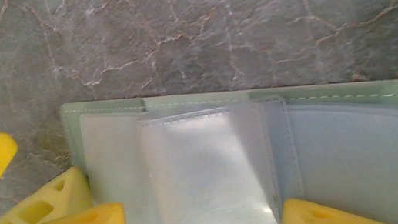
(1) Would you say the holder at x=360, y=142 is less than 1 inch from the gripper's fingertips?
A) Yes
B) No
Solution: B
